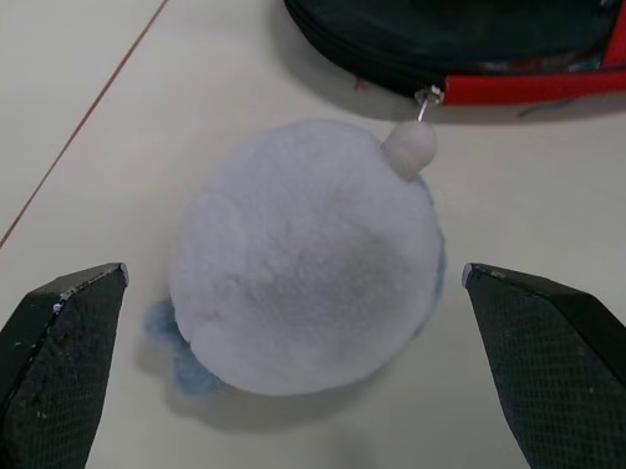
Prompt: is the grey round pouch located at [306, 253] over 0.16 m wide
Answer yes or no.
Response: No

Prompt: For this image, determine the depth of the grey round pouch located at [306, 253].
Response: 12.5 cm or so.

